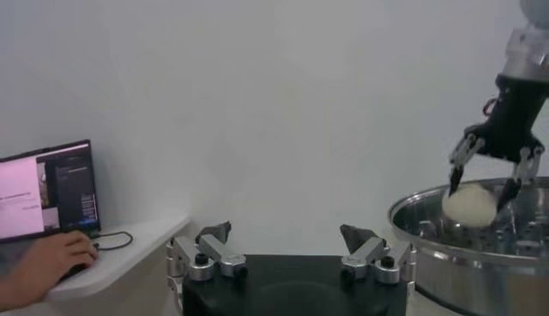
What's the camera depth reading for the laptop seen at <47, 189>, in cm? The laptop seen at <47, 189> sits about 77.7cm away.
What's the depth of the point at <226, 61> in this frame, in cm? Roughly 71.4cm from the viewpoint.
Estimate the distance between the camera and the point at <337, 106>. Measure in cm. It's about 68.3cm away.
Would you say the point at <128, 186> sits under 100cm away from the camera? (yes/no) Yes.
Say the depth of the point at <463, 103>. Measure in cm. Close to 63.8cm.
How far back from the lens is the point at <85, 161>, in cm? Approximately 76.2cm.
What's the camera depth reading for the point at <182, 233>, in cm? Looks like 77.6cm.
The point at <463, 103> to the laptop seen at <47, 189>, how far, in cm? Estimated: 109.4cm.
